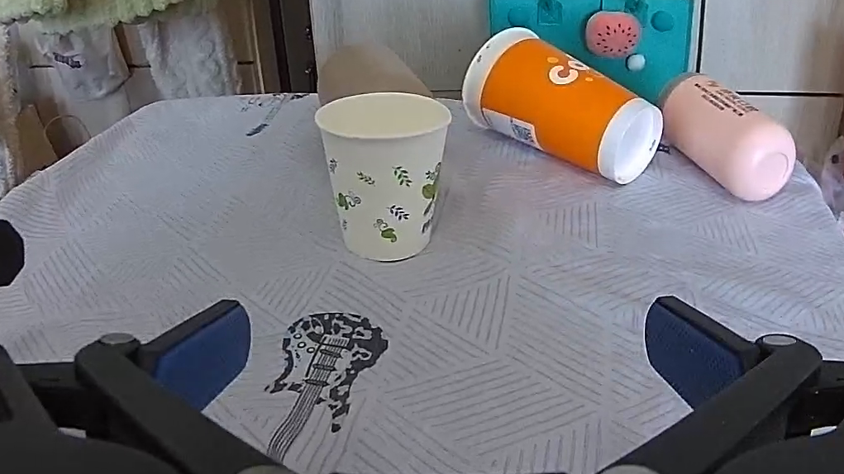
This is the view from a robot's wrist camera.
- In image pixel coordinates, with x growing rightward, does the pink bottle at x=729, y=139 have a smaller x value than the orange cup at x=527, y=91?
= no
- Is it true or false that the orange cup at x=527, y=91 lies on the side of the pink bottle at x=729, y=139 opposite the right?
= true
